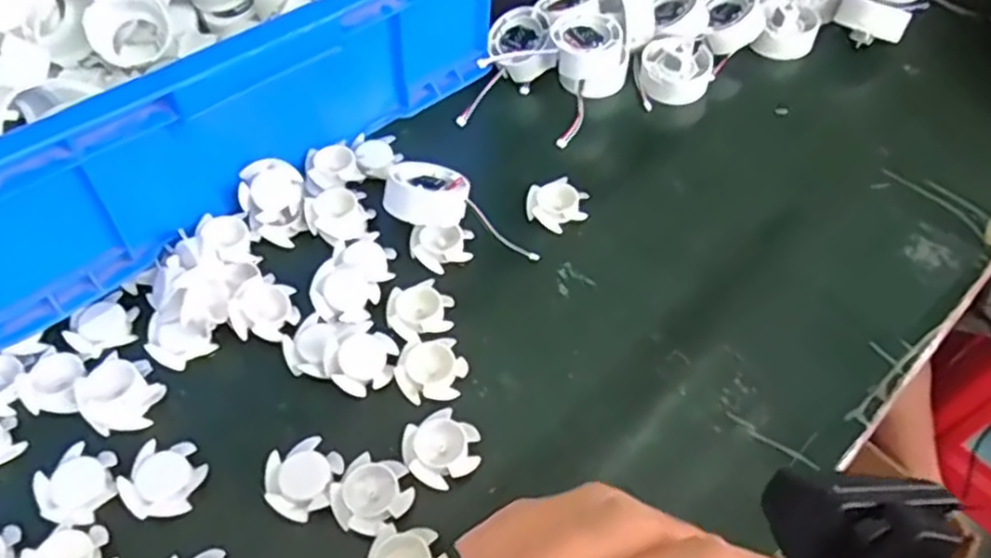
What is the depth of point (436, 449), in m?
0.39
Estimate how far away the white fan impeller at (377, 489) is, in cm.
37.8
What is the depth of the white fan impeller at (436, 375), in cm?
42.6
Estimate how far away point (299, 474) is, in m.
0.38
